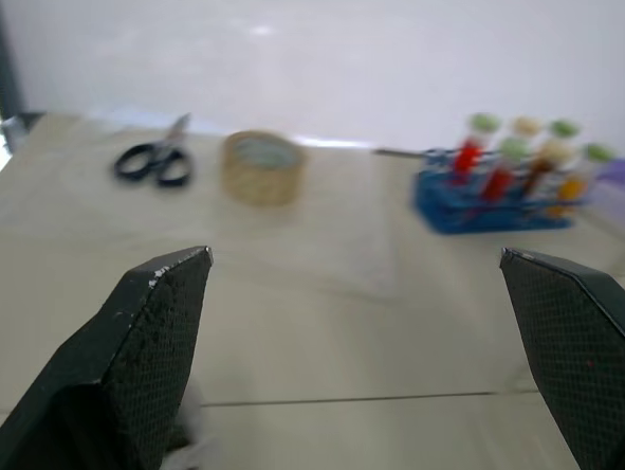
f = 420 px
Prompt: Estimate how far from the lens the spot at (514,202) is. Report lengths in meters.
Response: The depth is 0.514 m.

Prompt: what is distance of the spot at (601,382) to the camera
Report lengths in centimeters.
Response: Its depth is about 6.5 cm.

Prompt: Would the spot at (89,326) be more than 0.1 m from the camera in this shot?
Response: no

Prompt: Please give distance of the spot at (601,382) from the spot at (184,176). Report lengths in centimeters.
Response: Roughly 46.9 cm in a straight line.

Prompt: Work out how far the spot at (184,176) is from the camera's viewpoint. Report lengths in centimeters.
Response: Roughly 48.2 cm.

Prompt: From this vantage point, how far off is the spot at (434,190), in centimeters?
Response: Looks like 50.4 cm.

